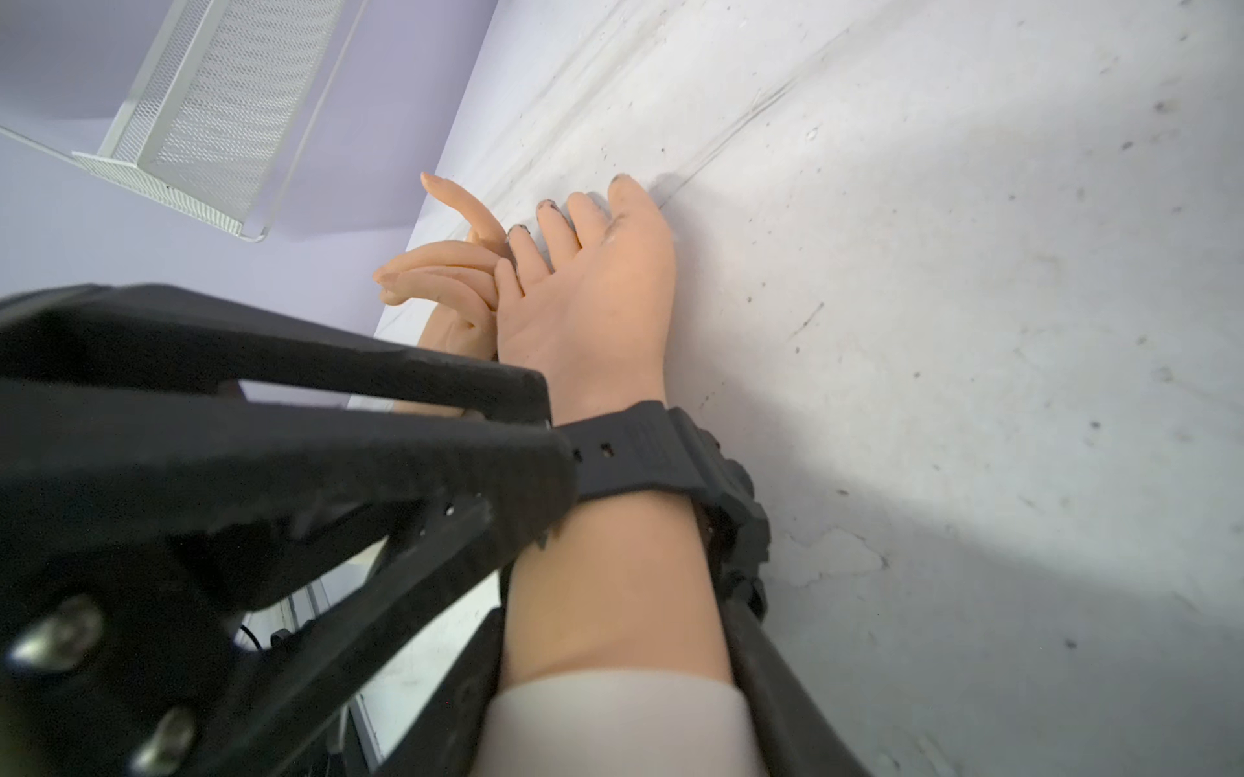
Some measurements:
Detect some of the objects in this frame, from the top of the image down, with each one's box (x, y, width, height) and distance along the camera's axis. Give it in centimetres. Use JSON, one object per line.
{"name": "white mesh basket", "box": [73, 0, 294, 240], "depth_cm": 31.8}
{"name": "mannequin hand", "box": [373, 173, 136, 186], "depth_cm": 21.4}
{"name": "black wristwatch", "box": [556, 401, 214, 219], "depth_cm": 9.2}

